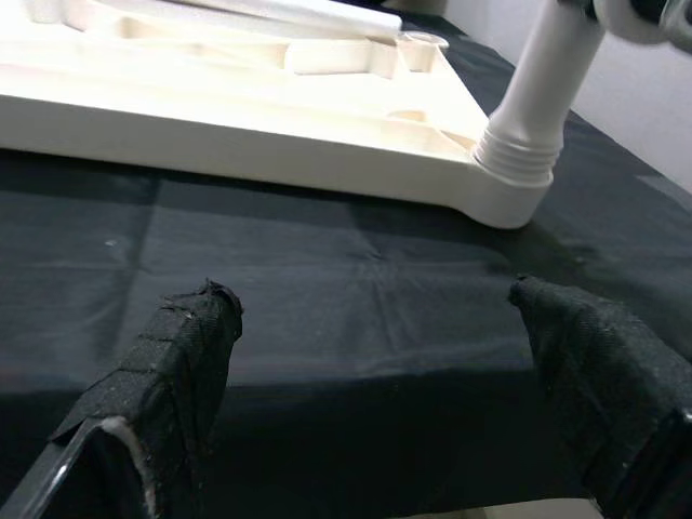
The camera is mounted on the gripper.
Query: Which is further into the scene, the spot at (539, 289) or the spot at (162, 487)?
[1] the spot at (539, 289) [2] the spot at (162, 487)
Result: [1] the spot at (539, 289)
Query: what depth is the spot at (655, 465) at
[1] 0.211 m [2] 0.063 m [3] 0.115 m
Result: [2] 0.063 m
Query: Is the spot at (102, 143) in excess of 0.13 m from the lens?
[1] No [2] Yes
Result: [2] Yes
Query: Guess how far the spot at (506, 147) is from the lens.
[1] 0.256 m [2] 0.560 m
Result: [1] 0.256 m
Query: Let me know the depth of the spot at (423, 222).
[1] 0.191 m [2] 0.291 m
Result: [2] 0.291 m
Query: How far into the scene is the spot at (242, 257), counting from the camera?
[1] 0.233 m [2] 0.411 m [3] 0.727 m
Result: [1] 0.233 m
